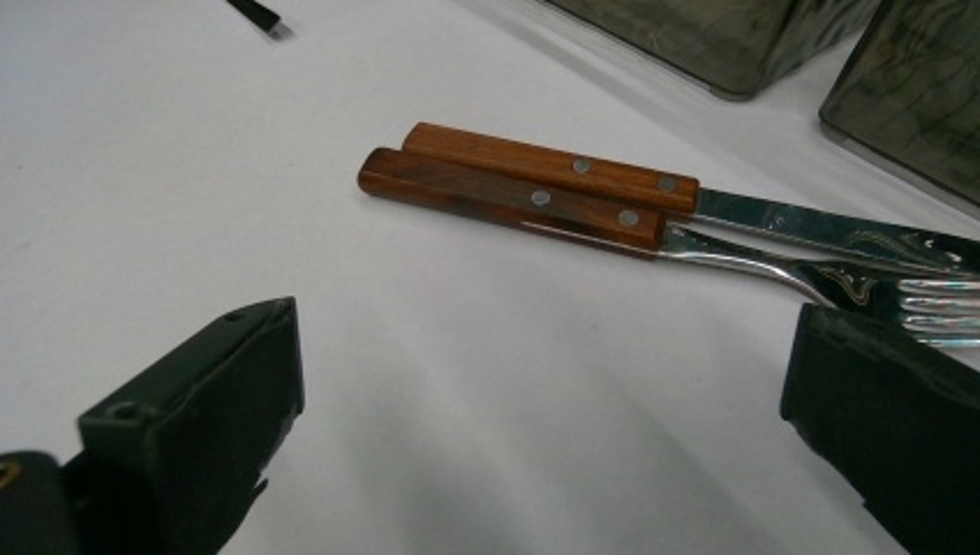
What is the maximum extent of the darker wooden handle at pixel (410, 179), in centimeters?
about 9.5 centimeters
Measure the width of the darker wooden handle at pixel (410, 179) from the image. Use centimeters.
about 1.4 centimeters
